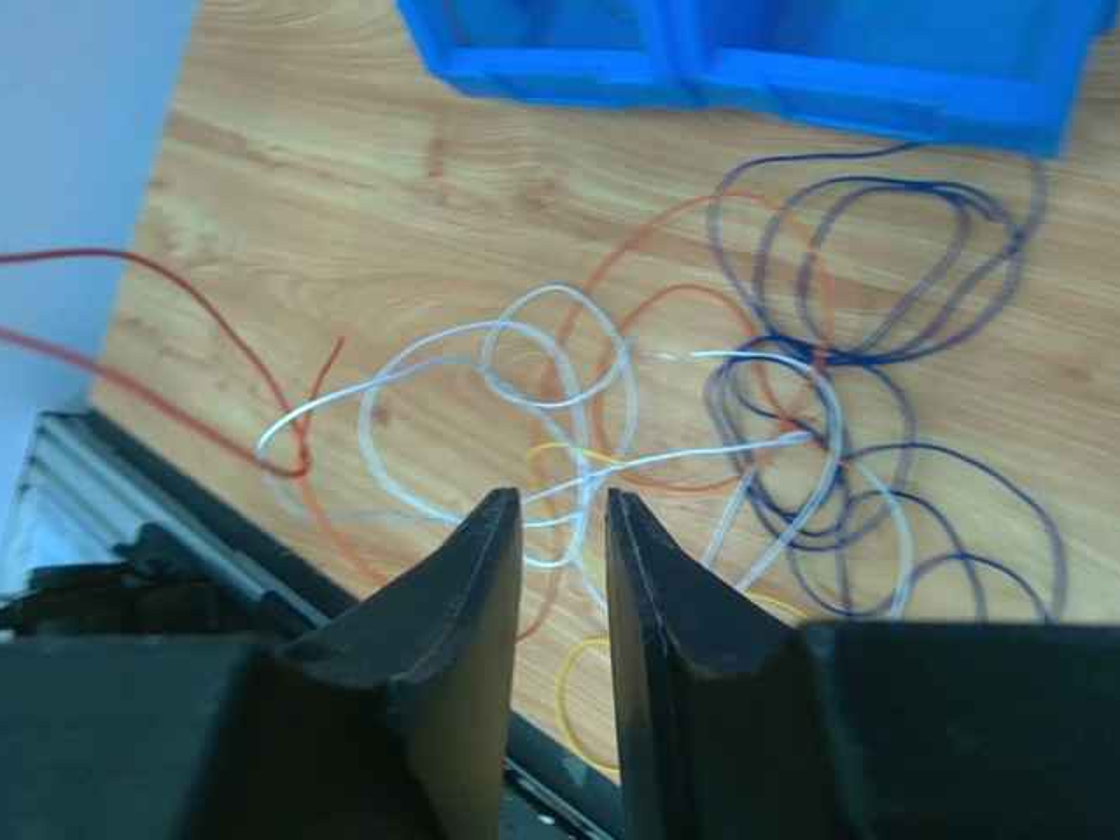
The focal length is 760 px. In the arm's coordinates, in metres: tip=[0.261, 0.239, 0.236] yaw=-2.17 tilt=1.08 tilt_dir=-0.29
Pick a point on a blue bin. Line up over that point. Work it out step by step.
Blue bin: pixel (532, 51)
Going straight down, the gripper lands at: (814, 501)
Offset right in the picture ≈ -0.112 m
Offset up in the picture ≈ 0.223 m
Picture right, in the arm's axes = (cos(yaw), sin(yaw)) = (cos(-2.17), sin(-2.17)) = (-0.564, -0.826)
Picture up, in the arm's axes = (-sin(yaw), cos(yaw)) = (0.826, -0.564)
Move = offset right · picture right + offset up · picture up = -0.112 · (-0.564, -0.826) + 0.223 · (0.826, -0.564) = (0.247, -0.033) m
New position = tip + move = (0.261, 0.239) + (0.247, -0.033) = (0.508, 0.206) m
Distance to move = √(0.247² + (-0.033)²) = 0.249 m
Already lined up (within 0.02 m)? 0.249 ≥ 0.02, so no
